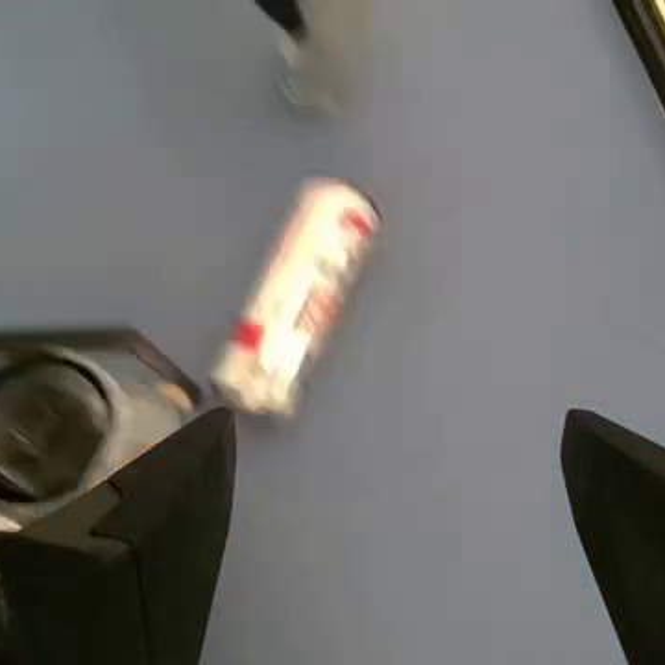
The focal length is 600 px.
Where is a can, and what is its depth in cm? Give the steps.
Pixel: (326, 242)
Edges: (243, 411), (349, 185)
Size in the image = sqrt((349 - 243)**2 + (411 - 185)**2) = 250 px
Physical size ~ 15.9 cm
Depth = focal length * physical size / size in the image = 600 * 15.9 / 250 = 38.2 cm
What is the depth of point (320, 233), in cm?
37.9
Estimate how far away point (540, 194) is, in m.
0.455
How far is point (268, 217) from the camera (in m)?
0.434
